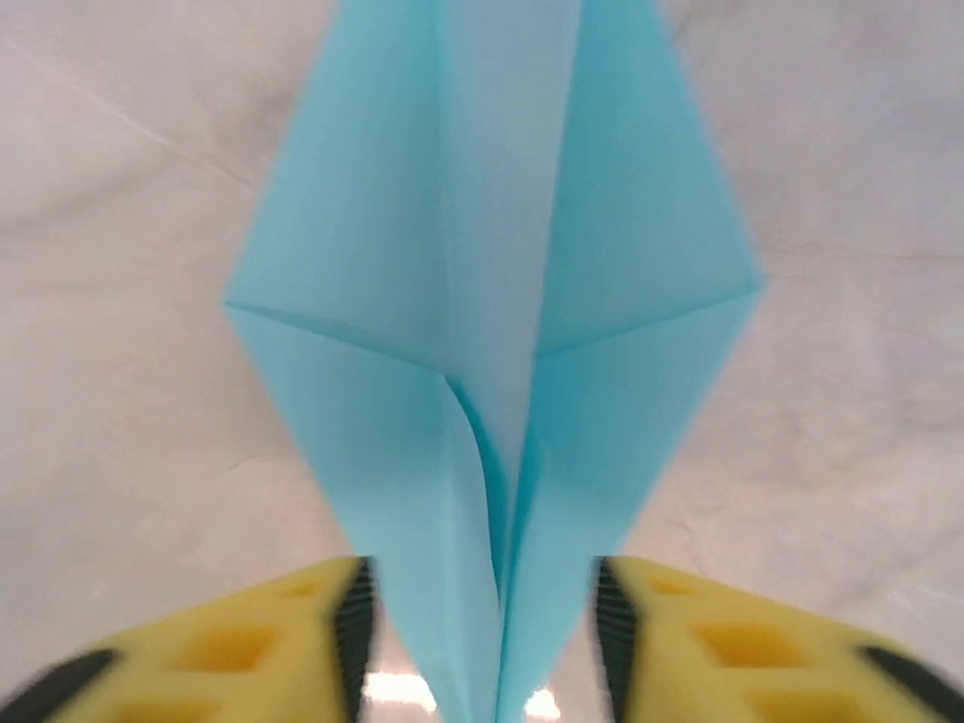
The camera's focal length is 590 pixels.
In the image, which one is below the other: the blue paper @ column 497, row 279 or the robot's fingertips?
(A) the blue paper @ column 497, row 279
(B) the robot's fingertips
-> B
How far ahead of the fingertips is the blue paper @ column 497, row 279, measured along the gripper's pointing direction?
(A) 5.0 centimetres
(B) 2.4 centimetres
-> A
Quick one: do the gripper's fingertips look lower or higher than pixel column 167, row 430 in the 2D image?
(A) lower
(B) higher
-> A
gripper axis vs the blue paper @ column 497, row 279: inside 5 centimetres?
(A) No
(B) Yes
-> B
